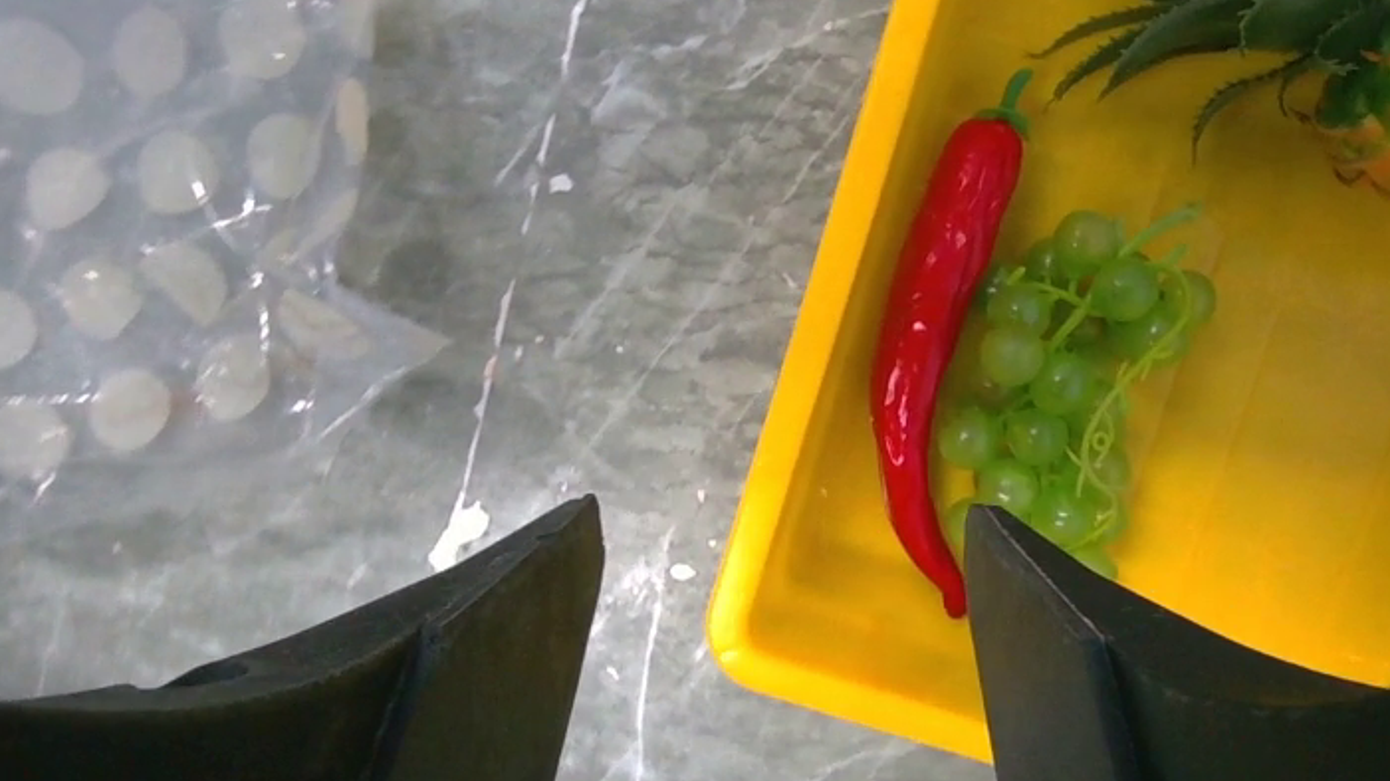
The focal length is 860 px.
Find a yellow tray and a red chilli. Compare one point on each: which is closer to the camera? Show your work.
Yellow tray: pixel (1387, 437), depth ~ 28.6 cm
Red chilli: pixel (972, 181), depth ~ 26.0 cm
Comparison: 26.0 < 28.6
Closer to the camera: red chilli
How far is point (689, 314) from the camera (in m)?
0.299
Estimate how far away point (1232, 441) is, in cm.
28.9
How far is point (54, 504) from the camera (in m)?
0.319
